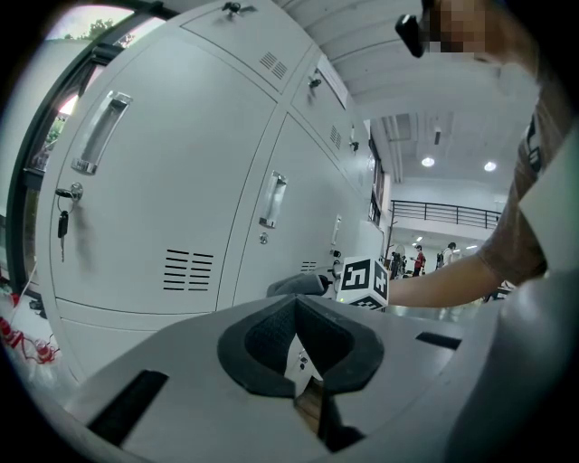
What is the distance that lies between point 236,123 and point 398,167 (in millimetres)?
6645

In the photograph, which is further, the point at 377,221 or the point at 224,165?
the point at 377,221

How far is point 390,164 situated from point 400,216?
2217 mm

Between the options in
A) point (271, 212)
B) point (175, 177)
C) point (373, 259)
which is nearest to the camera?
point (175, 177)

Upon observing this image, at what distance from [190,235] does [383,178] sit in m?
6.787

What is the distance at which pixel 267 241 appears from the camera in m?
0.264

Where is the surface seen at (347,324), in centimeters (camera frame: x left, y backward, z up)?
(-3.2, -6.5, -5.3)

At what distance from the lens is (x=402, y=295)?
207 mm

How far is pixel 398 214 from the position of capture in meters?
4.952

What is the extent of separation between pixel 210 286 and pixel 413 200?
6.958 m

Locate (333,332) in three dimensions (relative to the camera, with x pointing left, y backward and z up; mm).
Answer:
(-24, -66, -59)

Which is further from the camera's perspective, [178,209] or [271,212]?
[271,212]

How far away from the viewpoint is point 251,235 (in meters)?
0.238

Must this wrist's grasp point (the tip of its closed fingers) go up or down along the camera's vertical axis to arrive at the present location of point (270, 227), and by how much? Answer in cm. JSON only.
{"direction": "up", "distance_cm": 5.9}

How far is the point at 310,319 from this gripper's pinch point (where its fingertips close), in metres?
0.028

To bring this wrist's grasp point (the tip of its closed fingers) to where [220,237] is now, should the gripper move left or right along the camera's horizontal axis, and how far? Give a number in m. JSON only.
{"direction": "left", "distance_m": 0.118}

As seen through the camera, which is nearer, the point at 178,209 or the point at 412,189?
the point at 178,209

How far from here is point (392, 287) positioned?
222mm

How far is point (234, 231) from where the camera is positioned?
214mm

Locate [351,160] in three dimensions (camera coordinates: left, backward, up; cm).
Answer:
(-24.8, -50.3, 29.0)

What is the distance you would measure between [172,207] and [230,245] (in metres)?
0.103

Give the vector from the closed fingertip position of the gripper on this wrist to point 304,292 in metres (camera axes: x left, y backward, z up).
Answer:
(-0.019, -0.158, -0.076)

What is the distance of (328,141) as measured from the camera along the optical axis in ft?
1.217

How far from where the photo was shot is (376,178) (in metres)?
4.432

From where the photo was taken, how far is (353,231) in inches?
23.50

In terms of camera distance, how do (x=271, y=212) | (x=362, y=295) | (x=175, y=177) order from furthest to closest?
(x=271, y=212), (x=362, y=295), (x=175, y=177)

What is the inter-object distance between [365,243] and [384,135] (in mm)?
4845
